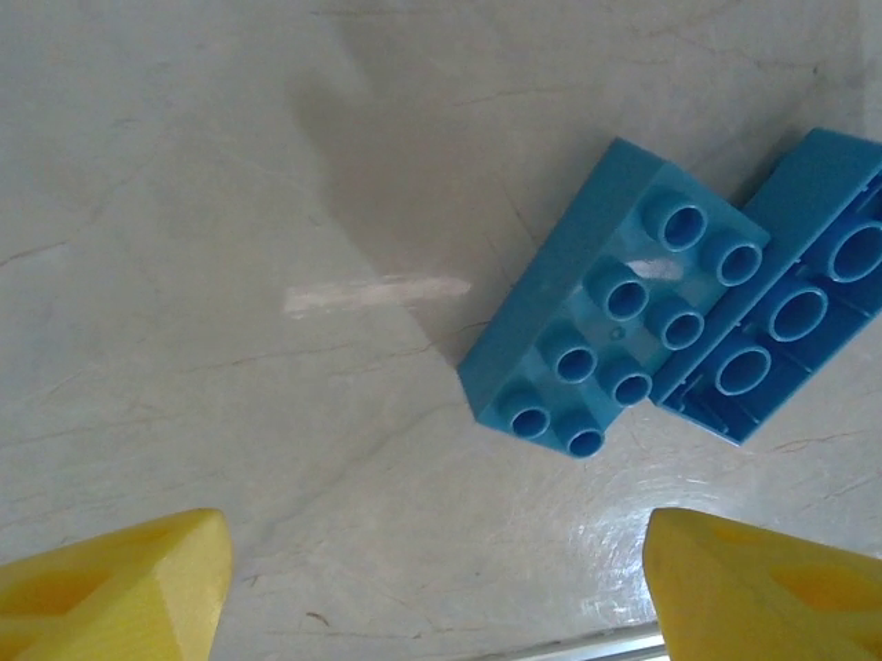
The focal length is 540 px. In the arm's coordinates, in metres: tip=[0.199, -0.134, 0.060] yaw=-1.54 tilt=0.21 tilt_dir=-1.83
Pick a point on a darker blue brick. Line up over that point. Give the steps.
Darker blue brick: at (800, 317)
Going straight down, the gripper lands at: (398, 387)
Error right in the image ≈ 0.084 m
Error up in the image ≈ 0.021 m
Image right, in the arm's axes = (cos(yaw), sin(yaw)) = (cos(-1.54), sin(-1.54)) = (0.031, -1.000)
Image up, in the arm's axes = (-sin(yaw), cos(yaw)) = (1.000, 0.031)
Move = error right * image right + error up * image up = 0.084 * (0.031, -1.000) + 0.021 * (1.000, 0.031) = (0.024, -0.083) m
New position = tip + move = (0.199, -0.134) + (0.024, -0.083) = (0.223, -0.217) m
Length of the move = sqrt(0.024^2 + (-0.083)^2) = 0.086 m
Lined up to begin with (within 0.02 m)? 0.086 >= 0.02, so no
